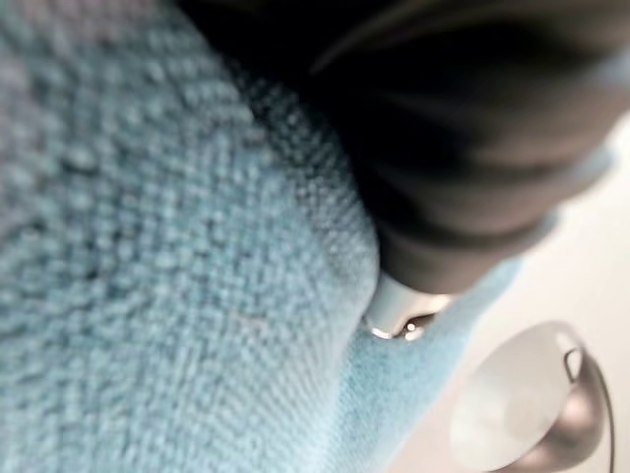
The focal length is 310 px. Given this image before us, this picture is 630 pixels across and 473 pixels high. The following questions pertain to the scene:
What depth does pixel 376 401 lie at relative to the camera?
0.104 meters

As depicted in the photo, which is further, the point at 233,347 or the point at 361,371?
the point at 361,371

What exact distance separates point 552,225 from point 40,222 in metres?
0.104

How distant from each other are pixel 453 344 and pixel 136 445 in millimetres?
103

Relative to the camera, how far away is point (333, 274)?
70 millimetres

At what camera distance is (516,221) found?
71 mm

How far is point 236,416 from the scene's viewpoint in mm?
67

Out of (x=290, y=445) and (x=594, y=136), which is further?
(x=290, y=445)

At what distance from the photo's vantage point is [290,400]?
77 mm

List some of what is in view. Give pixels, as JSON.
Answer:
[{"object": "teal weave", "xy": [176, 296]}]

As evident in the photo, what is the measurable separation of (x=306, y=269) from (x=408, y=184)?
28 millimetres

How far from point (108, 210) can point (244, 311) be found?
2.8cm

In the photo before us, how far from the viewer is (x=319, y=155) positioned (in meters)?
0.062

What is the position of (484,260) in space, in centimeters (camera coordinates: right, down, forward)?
(4.1, 0.1, 7.7)

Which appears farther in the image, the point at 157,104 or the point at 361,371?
the point at 361,371

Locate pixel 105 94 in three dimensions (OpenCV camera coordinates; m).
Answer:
(-0.030, -0.023, 0.043)

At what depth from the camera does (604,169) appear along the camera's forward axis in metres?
0.068

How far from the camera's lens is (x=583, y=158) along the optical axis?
0.202ft
